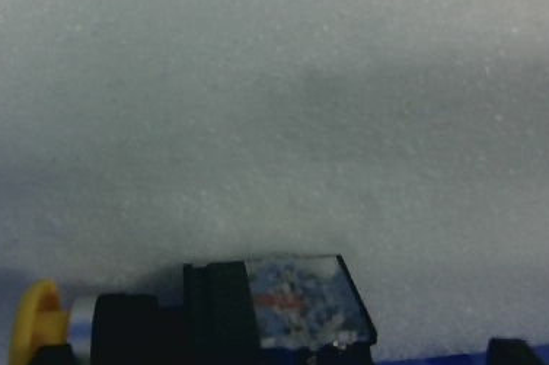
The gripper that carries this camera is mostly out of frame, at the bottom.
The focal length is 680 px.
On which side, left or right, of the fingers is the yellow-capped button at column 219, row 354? left
